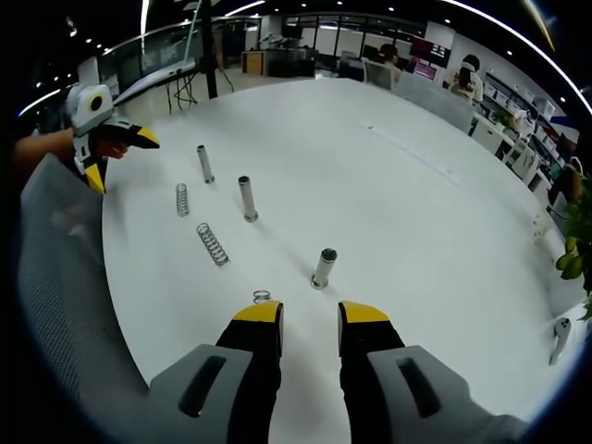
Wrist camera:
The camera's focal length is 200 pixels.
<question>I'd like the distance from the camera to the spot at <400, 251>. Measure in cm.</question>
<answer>21.0</answer>
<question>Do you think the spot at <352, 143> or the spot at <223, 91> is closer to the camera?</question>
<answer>spot at <352, 143></answer>
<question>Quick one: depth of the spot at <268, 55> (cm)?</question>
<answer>351.5</answer>
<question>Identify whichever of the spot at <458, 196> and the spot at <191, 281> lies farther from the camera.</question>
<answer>spot at <458, 196></answer>
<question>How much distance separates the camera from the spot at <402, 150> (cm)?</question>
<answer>37.8</answer>
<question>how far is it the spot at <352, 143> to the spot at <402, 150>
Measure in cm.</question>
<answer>12.3</answer>
